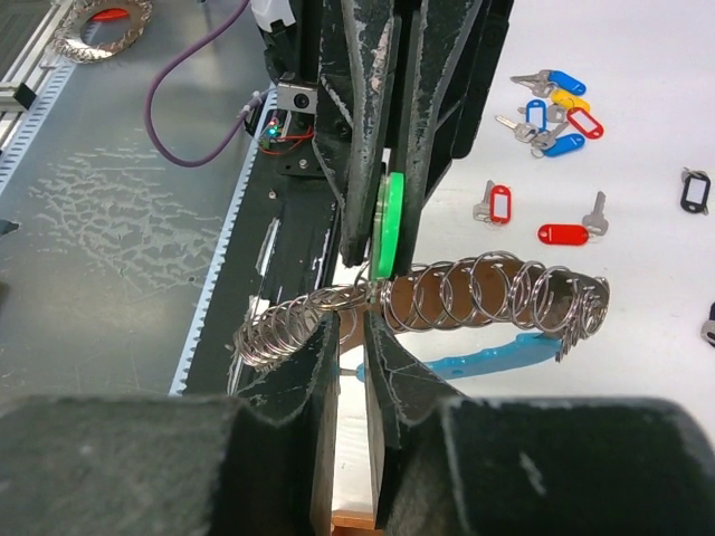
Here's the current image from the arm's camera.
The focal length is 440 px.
- Estimate the camera's range to pixel (171, 124). [centimetres] Leave out the unit.
= 59.0
- Length of the straight line joining pixel (408, 341) and pixel (604, 251)? [centimetres] Leave out the unit.
= 21.5
- Tell me which of pixel (346, 98) and pixel (408, 341) is more distant from the lens.
= pixel (408, 341)
- Check which of pixel (604, 251) and pixel (18, 220) is farther from the camera.
= pixel (18, 220)
- From where this photo was taken, how far away is pixel (531, 386)? [centimetres] Leave out the unit.
= 38.7
- From the camera, how far is pixel (562, 201)? [centimetres] Leave out the unit.
= 45.9
